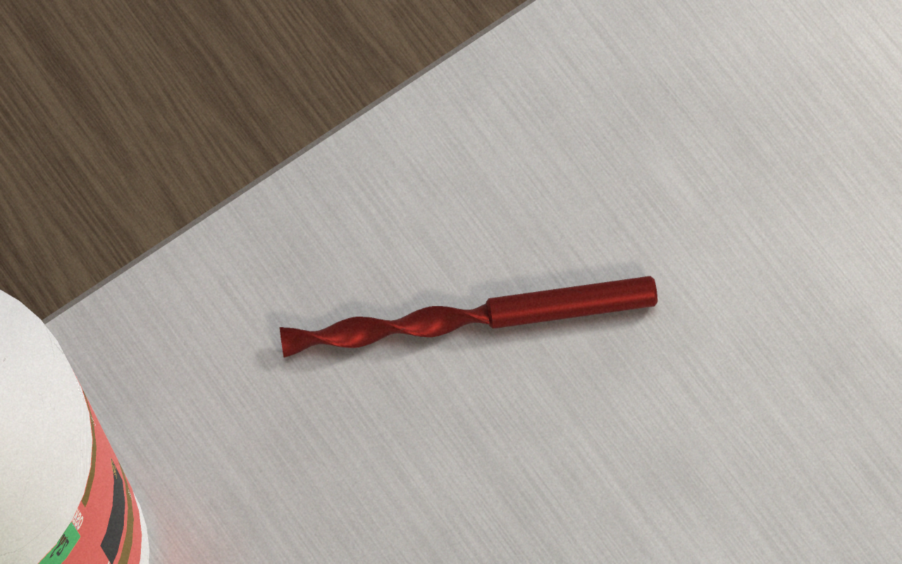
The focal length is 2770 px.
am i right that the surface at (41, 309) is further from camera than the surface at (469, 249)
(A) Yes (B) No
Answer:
A
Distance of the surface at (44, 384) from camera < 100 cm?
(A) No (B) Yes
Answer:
B
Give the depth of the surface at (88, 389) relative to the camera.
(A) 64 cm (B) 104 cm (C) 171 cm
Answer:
A
